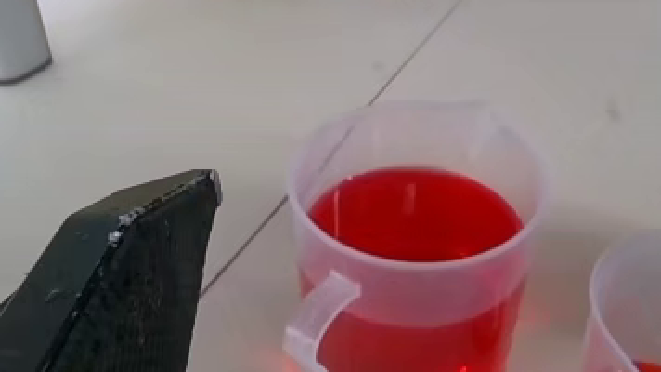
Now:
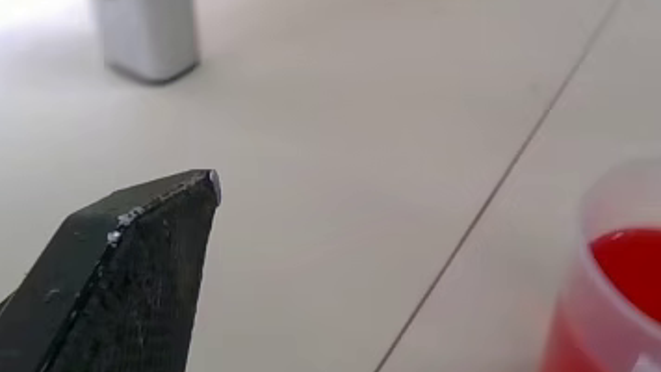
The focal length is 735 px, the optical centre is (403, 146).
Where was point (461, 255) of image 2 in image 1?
[274, 221]
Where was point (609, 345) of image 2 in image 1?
[313, 266]
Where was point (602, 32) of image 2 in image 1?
[452, 14]
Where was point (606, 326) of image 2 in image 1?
[307, 249]
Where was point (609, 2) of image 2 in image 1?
out of view
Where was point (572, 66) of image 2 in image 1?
[416, 45]
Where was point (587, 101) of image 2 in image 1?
[424, 76]
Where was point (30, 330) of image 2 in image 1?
on the gripper
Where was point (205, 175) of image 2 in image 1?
on the gripper
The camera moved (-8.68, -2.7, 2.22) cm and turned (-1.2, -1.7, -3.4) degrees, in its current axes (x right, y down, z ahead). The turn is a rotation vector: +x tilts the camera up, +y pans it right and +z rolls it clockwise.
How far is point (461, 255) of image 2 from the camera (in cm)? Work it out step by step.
Match in image 1: (274, 221)
Lens distortion: small
With the camera's turn undone = (274, 221) rotated by (1.2, 1.7, 3.4) degrees = (293, 198)
Shift in x = 293 - 461 = -168 px
Pixels from centre = 293 - 403 = -110 px
Depth = (focal length * move right - pixels from centre * move ahead) / shift = (735 * (-8.68) - (-110) * 2.22) / (-168) = (-6379.8 - (-244.2)) / (-168) = -6135.6 / (-168) = 36.5 cm
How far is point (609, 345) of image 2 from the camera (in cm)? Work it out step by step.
Match in image 1: (313, 266)
Lens distortion: small
With the camera's turn undone = (313, 266) rotated by (1.2, 1.7, 3.4) degrees = (329, 245)
Shift in x = 329 - 609 = -280 px
Pixels from centre = 329 - 403 = -74 px
Depth = (focal length * move right - pixels from centre * move ahead) / shift = (735 * (-8.68) - (-74) * 2.22) / (-280) = (-6379.8 - (-164.28)) / (-280) = -6215.52 / (-280) = 22.2 cm
